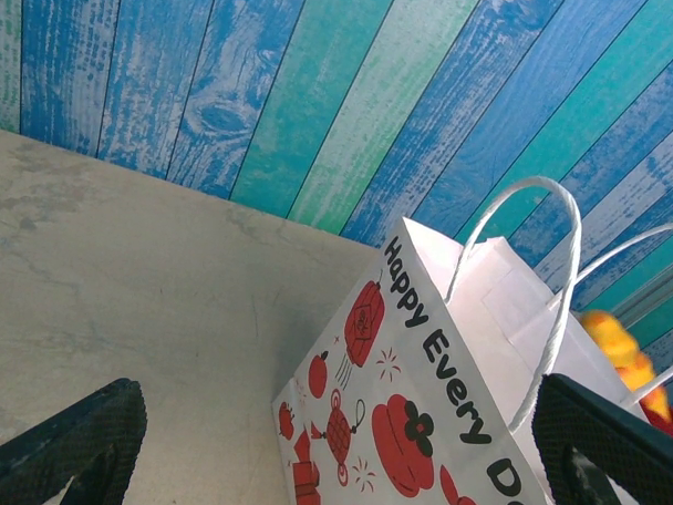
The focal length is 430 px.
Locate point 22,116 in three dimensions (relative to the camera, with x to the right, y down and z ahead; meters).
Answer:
(-0.408, -0.176, 0.555)

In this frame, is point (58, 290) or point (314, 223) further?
point (314, 223)

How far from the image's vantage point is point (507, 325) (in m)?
0.33

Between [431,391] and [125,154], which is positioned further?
[125,154]

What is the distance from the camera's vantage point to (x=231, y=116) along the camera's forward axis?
58.3cm

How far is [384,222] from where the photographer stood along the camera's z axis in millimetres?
722

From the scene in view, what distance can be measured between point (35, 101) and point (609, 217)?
89.6cm

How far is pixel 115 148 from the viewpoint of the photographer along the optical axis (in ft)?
1.96

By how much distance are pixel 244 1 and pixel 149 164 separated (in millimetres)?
260

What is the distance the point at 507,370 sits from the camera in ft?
1.08

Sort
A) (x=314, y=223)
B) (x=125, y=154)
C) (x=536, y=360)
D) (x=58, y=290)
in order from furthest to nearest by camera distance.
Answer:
(x=314, y=223) > (x=125, y=154) > (x=58, y=290) > (x=536, y=360)

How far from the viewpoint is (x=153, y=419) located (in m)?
0.39

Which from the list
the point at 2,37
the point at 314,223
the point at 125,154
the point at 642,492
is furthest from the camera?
the point at 314,223

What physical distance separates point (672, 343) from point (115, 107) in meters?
1.04

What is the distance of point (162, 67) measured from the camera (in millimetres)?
532

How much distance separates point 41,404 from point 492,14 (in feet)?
2.05

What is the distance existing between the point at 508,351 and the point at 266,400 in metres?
0.25

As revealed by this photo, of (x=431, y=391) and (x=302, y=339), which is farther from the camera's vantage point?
(x=302, y=339)

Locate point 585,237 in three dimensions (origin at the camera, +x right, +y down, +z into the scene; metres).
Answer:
(0.451, -0.027, 0.778)

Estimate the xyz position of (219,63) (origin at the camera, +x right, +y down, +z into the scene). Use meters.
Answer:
(-0.146, -0.236, 0.536)

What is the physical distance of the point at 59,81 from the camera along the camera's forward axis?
0.53m

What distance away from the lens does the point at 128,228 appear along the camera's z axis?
525 millimetres

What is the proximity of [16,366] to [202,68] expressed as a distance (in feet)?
1.26
